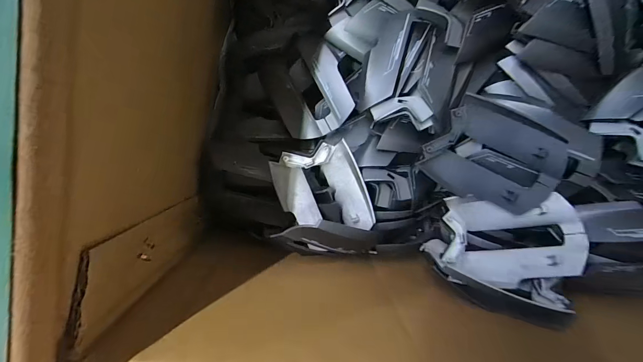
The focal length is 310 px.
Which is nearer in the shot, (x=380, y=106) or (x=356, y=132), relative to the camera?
(x=380, y=106)

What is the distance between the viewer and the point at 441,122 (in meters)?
0.199

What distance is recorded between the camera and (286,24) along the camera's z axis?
248 millimetres

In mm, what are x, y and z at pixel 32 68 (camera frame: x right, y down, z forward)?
(-71, -28, 75)

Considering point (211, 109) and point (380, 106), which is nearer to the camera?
point (380, 106)

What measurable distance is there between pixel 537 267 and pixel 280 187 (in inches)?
6.76

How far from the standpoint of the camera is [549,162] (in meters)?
0.187

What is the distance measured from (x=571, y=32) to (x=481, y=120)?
70 millimetres

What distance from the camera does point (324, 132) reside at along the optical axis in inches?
8.78

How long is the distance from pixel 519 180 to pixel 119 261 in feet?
0.756

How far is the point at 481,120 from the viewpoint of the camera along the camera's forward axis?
19.9cm

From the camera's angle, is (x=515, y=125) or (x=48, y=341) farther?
(x=515, y=125)

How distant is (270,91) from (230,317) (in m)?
0.159

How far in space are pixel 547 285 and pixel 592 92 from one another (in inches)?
4.97

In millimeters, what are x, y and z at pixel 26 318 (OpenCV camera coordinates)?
(-80, 38, 84)

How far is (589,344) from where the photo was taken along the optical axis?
0.160 m

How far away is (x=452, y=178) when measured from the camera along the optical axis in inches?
8.26

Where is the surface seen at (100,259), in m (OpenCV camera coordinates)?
(-0.090, 0.032, 0.126)

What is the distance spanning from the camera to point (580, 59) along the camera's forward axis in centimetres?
18.9

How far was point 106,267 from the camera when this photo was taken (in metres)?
0.129

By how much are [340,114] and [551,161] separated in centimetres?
13.6
